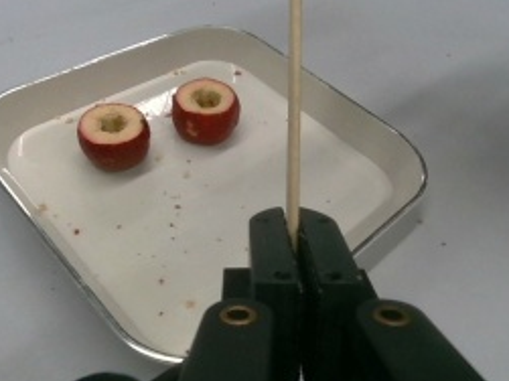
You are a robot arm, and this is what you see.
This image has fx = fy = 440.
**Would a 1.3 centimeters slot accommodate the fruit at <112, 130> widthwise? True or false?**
false

